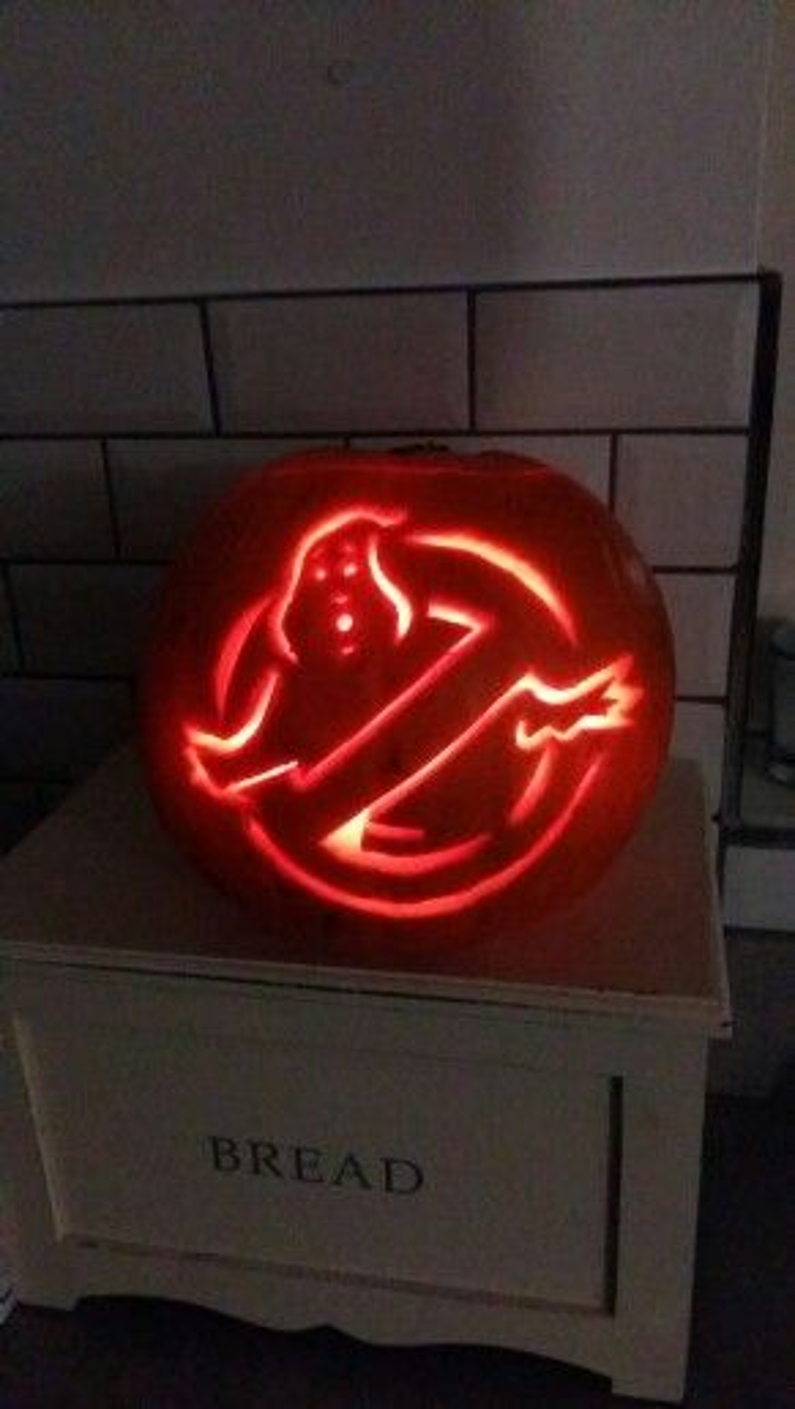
The distance between the lens and the glowing pumpkin @ column 405, row 692 is 32 inches.
A straight line from the wall tile @ column 616, row 356 to the glowing pumpkin @ column 405, row 692 would be 13 inches long.
The spot at column 446, row 424 lies at roughly 42 inches from the camera.
Measured from the camera, the wall tile @ column 616, row 356 is 40 inches away.
The segment joining the spot at column 446, row 424 and the spot at column 356, row 1099 has a length of 17 inches.
